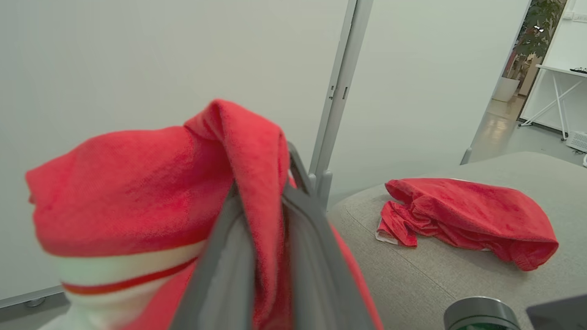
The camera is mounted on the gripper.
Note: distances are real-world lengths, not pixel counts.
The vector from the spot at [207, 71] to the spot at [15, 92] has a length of 30.6 centimetres.
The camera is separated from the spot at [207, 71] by 55.0 centimetres.
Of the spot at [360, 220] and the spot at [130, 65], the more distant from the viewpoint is the spot at [360, 220].
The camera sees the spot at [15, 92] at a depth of 38.0 centimetres.
